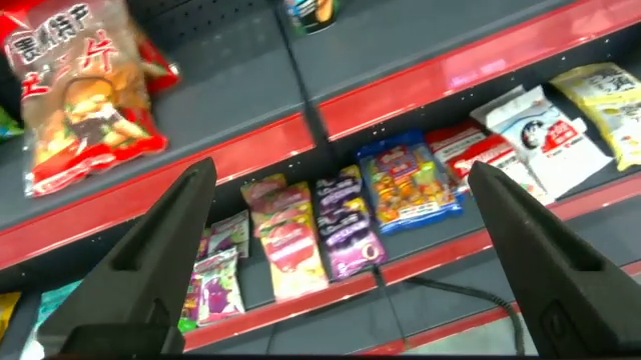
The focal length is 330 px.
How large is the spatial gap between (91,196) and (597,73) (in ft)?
3.282

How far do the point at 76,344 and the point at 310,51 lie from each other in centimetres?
39.7

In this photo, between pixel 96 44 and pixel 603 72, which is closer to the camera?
pixel 96 44

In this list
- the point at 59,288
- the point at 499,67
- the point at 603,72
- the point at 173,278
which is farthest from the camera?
the point at 59,288

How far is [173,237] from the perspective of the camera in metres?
0.089

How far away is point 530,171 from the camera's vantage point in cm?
66.3

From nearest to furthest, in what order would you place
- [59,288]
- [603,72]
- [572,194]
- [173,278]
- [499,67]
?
[173,278] → [499,67] → [572,194] → [603,72] → [59,288]

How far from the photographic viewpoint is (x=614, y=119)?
2.200 ft

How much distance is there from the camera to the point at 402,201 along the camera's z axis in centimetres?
68.7

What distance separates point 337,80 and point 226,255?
1.705 ft

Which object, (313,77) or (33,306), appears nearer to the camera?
(313,77)

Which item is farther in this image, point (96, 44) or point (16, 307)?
point (16, 307)

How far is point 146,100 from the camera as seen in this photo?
417 millimetres

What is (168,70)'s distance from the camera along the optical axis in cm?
47.1

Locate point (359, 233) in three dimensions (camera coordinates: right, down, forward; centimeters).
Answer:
(8.4, 9.3, 69.2)

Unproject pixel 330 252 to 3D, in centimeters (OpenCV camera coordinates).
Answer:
(2.4, 13.2, 69.4)

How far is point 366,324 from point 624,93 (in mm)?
830

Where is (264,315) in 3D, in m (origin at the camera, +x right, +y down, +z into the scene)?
(-0.111, 0.262, 0.693)

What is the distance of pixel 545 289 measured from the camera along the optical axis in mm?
85

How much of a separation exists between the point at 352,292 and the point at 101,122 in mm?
528

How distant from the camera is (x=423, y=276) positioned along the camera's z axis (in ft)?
3.290

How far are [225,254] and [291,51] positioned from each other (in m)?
0.481

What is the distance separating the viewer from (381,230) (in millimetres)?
687
